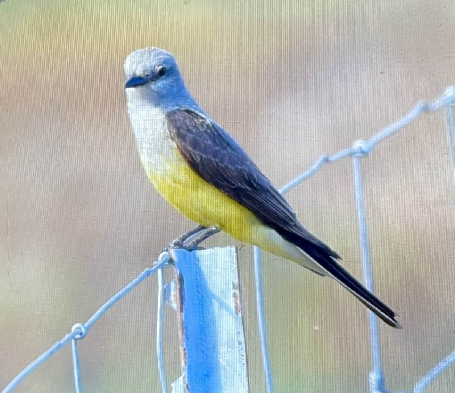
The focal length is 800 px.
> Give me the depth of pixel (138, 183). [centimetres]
approximately 43.2 centimetres
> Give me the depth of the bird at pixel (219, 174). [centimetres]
approximately 43.6 centimetres
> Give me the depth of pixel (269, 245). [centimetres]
approximately 43.6 centimetres
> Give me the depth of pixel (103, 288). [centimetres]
approximately 43.0 centimetres
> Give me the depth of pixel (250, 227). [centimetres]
approximately 43.7 centimetres
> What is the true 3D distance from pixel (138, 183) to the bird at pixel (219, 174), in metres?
approximately 0.044 metres
